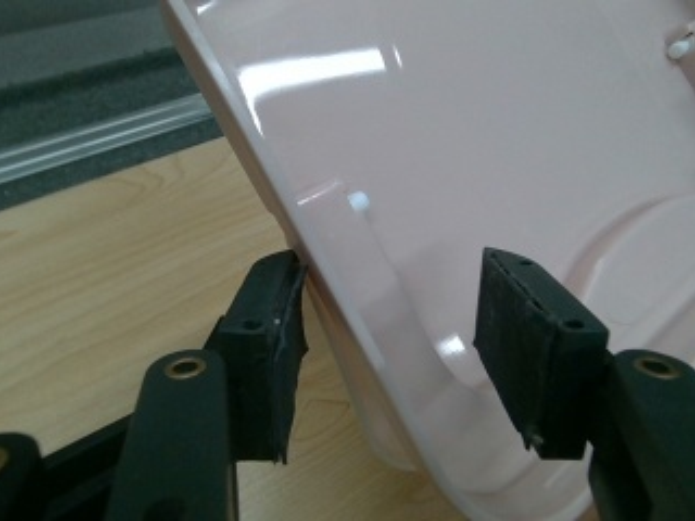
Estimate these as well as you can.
Prompt: Find the depth of the spot at pixel column 129, row 344. Answer in a sentence.
Response: The distance from the camera to the spot at pixel column 129, row 344 is 22.5 cm.

Prompt: Are the camera and the spot at pixel column 118, row 213 separated by more than 10 cm?
Response: yes

Prompt: Which sits in front relative to the camera, the spot at pixel column 35, row 113 or the spot at pixel column 450, row 209? Answer in a sentence.
Response: Of the spot at pixel column 35, row 113 and the spot at pixel column 450, row 209, the camera is closer to the spot at pixel column 450, row 209.

Prompt: Where along the depth axis is the spot at pixel column 513, row 361, counting from the camera? Answer in a sentence.
Response: Judging by eye, the spot at pixel column 513, row 361 is 8.0 cm from the camera.

Prompt: I'd like to know which is nearer the camera: the spot at pixel column 172, row 328 or the spot at pixel column 35, row 90. Answer in a sentence.
Response: For the spot at pixel column 172, row 328 versus the spot at pixel column 35, row 90, closer to the camera is the spot at pixel column 172, row 328.

Prompt: Work out how far the spot at pixel column 35, row 90 is from the spot at pixel column 129, row 344. Answer in a sentence.
Response: The vector from the spot at pixel column 35, row 90 to the spot at pixel column 129, row 344 has a length of 117.5 cm.

